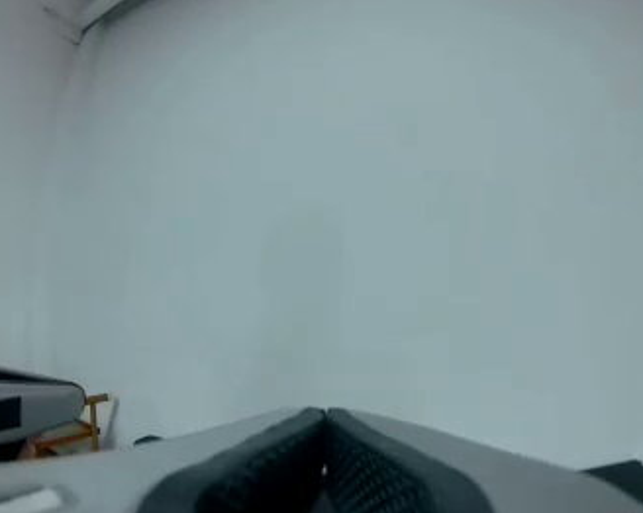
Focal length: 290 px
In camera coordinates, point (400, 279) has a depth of 65.7 centimeters.
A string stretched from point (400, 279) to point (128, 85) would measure 135.7 centimeters.
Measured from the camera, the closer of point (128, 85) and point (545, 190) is point (545, 190).
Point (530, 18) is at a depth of 63.8 centimeters.
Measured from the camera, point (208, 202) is 84.2 centimeters away.
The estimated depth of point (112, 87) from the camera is 110.1 centimeters.
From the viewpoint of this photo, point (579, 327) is 52.4 centimeters away.
